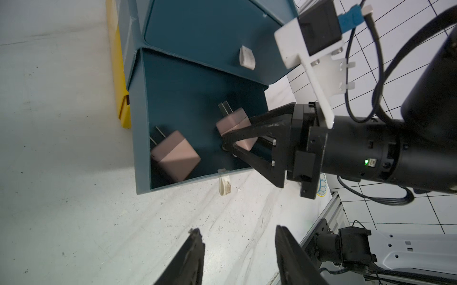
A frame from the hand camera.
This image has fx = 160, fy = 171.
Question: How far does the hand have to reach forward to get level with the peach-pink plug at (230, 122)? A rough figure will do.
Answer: 0.12 meters from the fingertips.

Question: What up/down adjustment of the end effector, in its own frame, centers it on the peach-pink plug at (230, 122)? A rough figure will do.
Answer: 0.02 meters up relative to the gripper axis.

